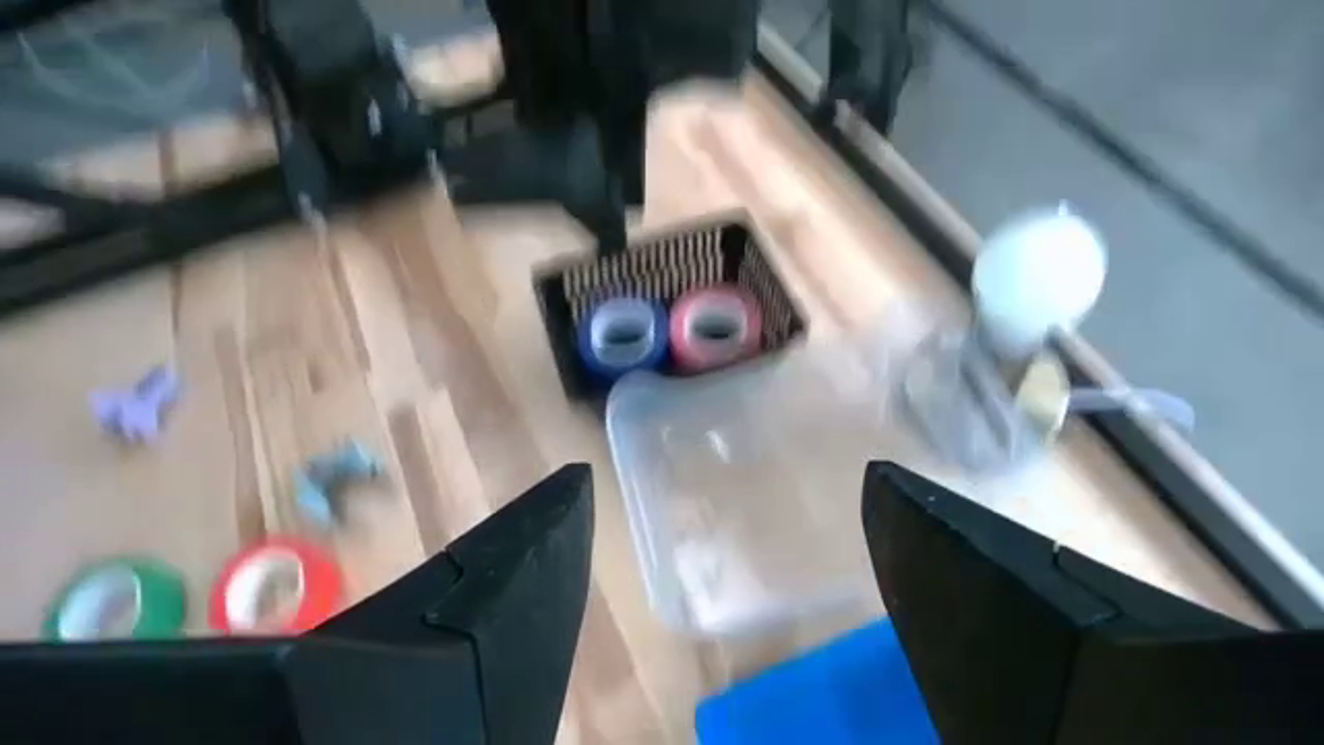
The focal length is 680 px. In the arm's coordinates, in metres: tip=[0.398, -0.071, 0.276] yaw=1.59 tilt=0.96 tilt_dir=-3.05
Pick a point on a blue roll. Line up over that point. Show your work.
Blue roll: pixel (623, 328)
Where the gripper would land: (749, 703)
Error right in the image: about -0.072 m
Error up in the image: about 0.235 m
Image right, in the arm's axes = (cos(yaw), sin(yaw)) = (cos(1.59), sin(1.59)) = (-0.019, 1.000)
Image up, in the arm's axes = (-sin(yaw), cos(yaw)) = (-1.000, -0.019)
Move = error right * image right + error up * image up = -0.072 * (-0.019, 1.000) + 0.235 * (-1.000, -0.019) = (-0.234, -0.076) m
Goal = tip + move = (0.398, -0.071) + (-0.234, -0.076) = (0.164, -0.147) m
Length of the move = sqrt((-0.234)^2 + (-0.076)^2) = 0.246 m
Lined up before moving (within 0.02 m)? 0.246 >= 0.02, so no
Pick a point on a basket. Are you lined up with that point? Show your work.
Basket: pixel (706, 255)
Where the gripper would land: (749, 703)
Error right in the image: about -0.014 m
Error up in the image: about 0.292 m
Image right, in the arm's axes = (cos(yaw), sin(yaw)) = (cos(1.59), sin(1.59)) = (-0.019, 1.000)
Image up, in the arm's axes = (-sin(yaw), cos(yaw)) = (-1.000, -0.019)
Move = error right * image right + error up * image up = -0.014 * (-0.019, 1.000) + 0.292 * (-1.000, -0.019) = (-0.292, -0.020) m
Goal = tip + move = (0.398, -0.071) + (-0.292, -0.020) = (0.106, -0.091) m
Length of the move = sqrt((-0.292)^2 + (-0.020)^2) = 0.293 m
Lined up (within 0.02 m)? 0.293 >= 0.02, so no
